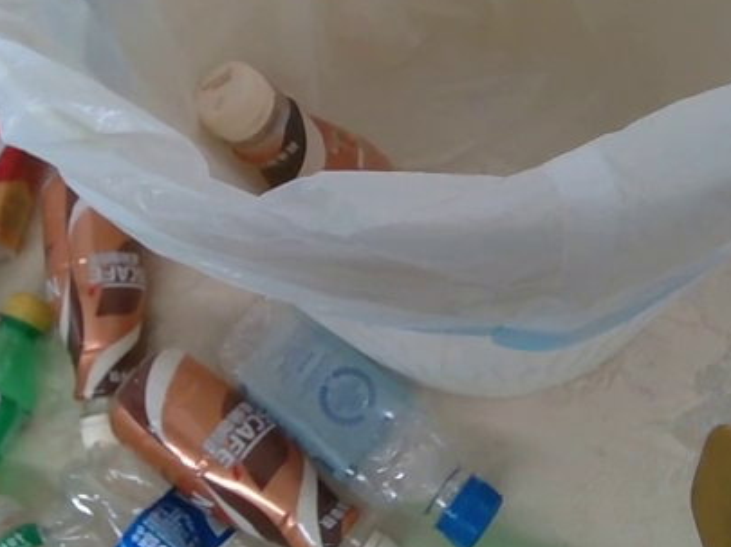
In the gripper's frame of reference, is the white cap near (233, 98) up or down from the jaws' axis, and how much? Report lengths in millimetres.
25 mm down.
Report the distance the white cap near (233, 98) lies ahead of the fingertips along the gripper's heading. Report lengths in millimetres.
Roughly 222 mm.
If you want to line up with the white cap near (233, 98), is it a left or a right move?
Left.
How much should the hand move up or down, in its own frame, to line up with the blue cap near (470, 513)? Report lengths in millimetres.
207 mm down.
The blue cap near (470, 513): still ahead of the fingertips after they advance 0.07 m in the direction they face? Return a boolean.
True
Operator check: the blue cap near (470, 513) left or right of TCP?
Right.
